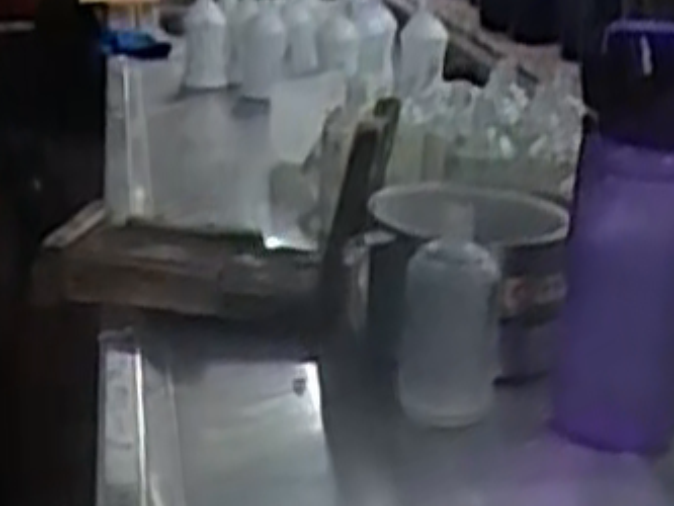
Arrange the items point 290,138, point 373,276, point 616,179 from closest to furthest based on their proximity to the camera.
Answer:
1. point 616,179
2. point 373,276
3. point 290,138

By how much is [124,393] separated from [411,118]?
49.3cm

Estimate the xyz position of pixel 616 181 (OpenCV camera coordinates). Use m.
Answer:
(0.147, -0.038, 0.767)

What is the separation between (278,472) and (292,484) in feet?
0.041

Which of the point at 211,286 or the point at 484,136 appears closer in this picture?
the point at 211,286

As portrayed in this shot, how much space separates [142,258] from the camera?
99.9 centimetres

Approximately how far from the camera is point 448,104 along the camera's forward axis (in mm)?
1255

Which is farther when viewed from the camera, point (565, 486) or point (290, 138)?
point (290, 138)

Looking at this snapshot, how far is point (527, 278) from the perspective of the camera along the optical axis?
2.936ft

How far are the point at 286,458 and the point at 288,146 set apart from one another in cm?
79.1

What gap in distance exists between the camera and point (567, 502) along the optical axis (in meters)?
0.767

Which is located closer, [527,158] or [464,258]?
[464,258]

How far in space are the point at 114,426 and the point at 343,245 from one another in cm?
19.4

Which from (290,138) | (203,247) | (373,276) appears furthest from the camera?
(290,138)

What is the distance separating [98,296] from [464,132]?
1.043 ft

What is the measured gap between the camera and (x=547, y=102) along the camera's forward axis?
45.81 inches

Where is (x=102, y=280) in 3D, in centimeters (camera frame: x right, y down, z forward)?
(-16.0, 1.9, 95.5)

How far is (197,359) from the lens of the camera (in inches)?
36.33

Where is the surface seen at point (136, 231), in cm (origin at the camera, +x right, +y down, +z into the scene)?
(-15.2, -1.6, 106.3)

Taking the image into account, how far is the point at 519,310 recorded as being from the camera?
2.887 ft

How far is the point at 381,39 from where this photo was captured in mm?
1744

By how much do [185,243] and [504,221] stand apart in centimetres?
28.0

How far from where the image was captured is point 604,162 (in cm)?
77.8
